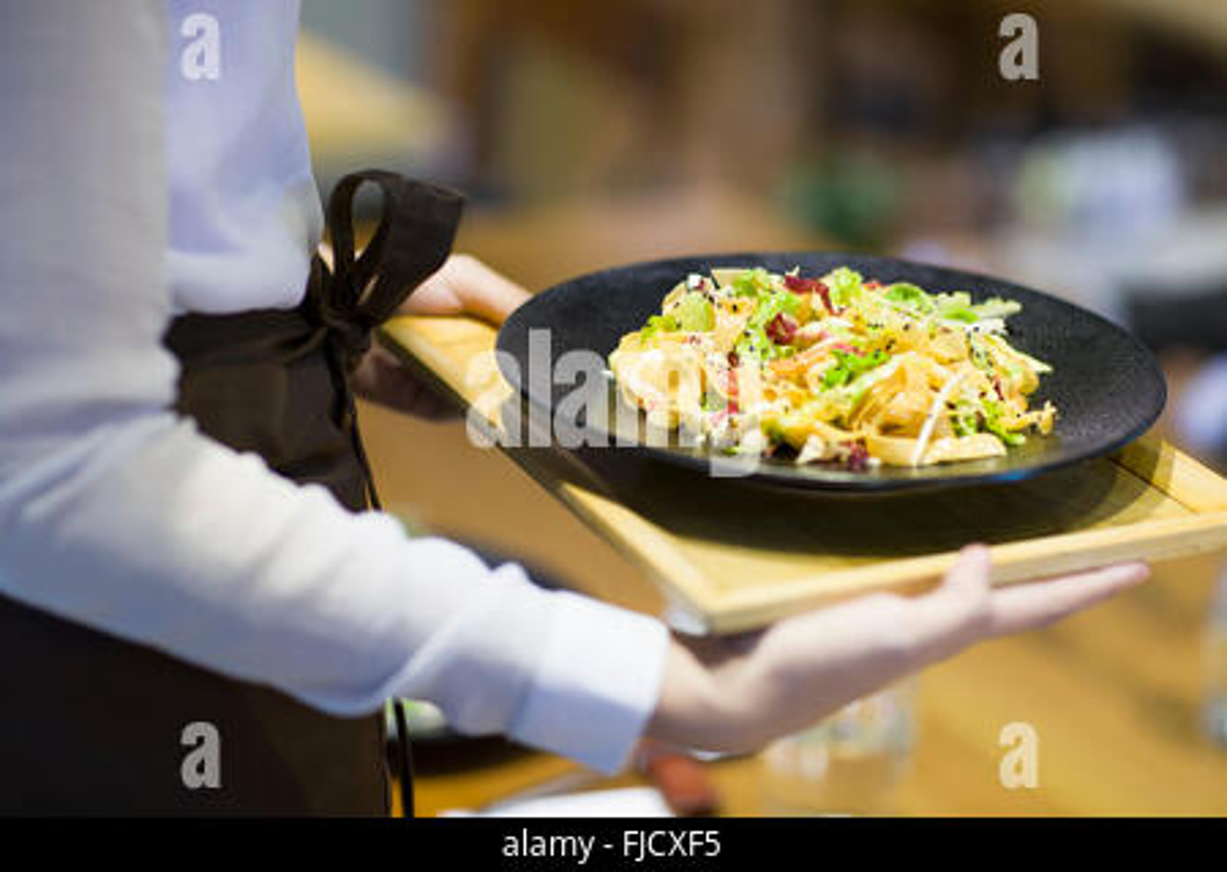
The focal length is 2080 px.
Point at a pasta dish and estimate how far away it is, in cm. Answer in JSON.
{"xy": [832, 371], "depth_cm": 86.9}
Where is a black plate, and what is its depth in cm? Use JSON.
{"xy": [1045, 328], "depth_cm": 95.3}
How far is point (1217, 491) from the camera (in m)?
0.850
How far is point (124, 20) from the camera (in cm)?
69.8
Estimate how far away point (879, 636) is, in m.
0.743
